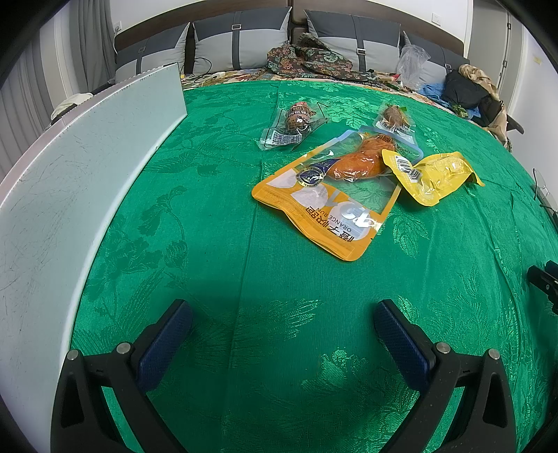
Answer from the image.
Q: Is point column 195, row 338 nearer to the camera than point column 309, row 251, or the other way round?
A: point column 195, row 338
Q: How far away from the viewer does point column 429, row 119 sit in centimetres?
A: about 31.7 centimeters
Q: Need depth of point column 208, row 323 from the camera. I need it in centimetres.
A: about 10.8 centimeters
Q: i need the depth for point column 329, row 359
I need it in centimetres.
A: about 9.7 centimeters
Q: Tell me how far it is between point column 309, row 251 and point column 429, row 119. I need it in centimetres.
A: about 43.0 centimeters
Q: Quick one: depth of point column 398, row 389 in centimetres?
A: about 8.3 centimeters
